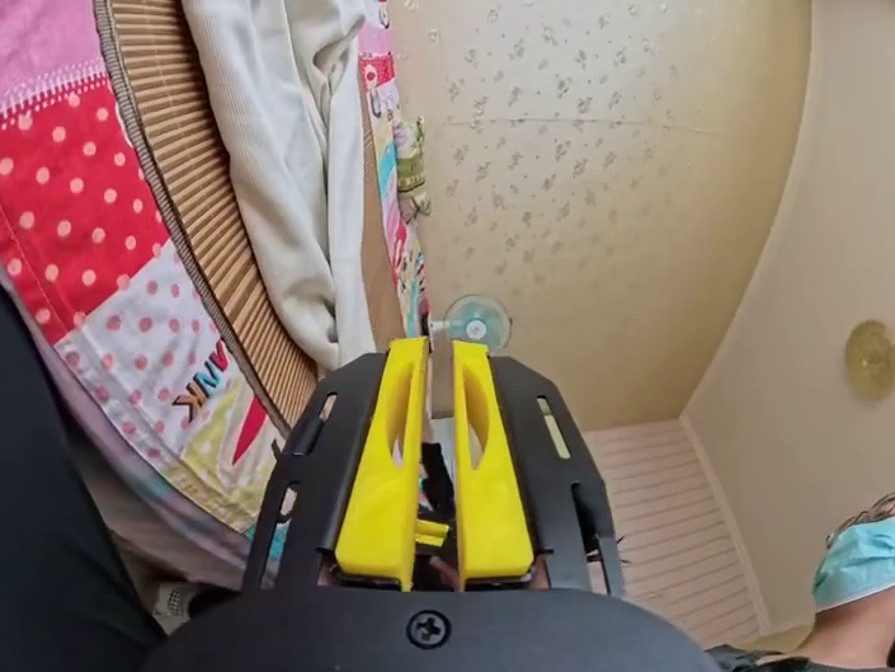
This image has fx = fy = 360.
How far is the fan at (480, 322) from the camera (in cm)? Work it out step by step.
True size ≈ 40.3 cm
Endpoints: (444, 314), (511, 329)
Apparent size = sqrt((511 - 444)^2 + (329 - 314)^2) = 69 px
Depth = focal length * true size / apparent size = 360 * 40.3 / 69 = 210.3 cm
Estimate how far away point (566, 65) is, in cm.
140.3
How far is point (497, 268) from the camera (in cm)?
218.3
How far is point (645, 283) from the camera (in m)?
2.272
